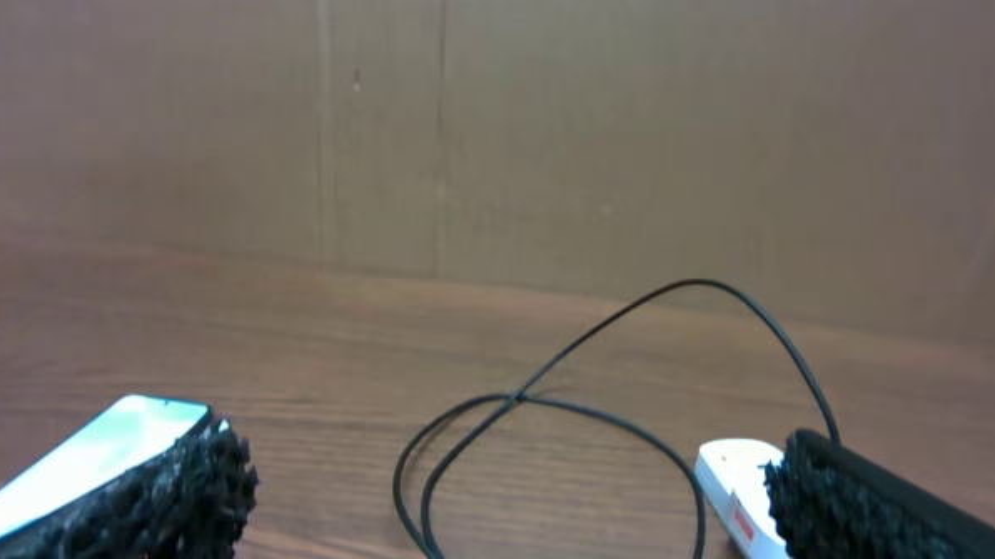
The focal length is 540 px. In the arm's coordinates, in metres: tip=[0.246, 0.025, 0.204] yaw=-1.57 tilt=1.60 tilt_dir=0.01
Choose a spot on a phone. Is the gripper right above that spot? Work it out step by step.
Phone: pixel (137, 428)
Where the gripper would land: below the image
Offset right in the image ≈ -0.263 m
Offset up in the image ≈ 0.229 m
Image right, in the arm's axes = (cos(yaw), sin(yaw)) = (cos(-1.57), sin(-1.57)) = (0.001, -1.000)
Image up, in the arm's axes = (-sin(yaw), cos(yaw)) = (1.000, 0.001)
Move = offset right * image right + offset up * image up = -0.263 * (0.001, -1.000) + 0.229 * (1.000, 0.001) = (0.229, 0.263) m
Goal = tip + move = (0.246, 0.025) + (0.229, 0.263) = (0.475, 0.288) m
Distance to move = sqrt(0.229^2 + 0.263^2) = 0.349 m
Lined up (within 0.02 m)? 0.349 >= 0.02, so no
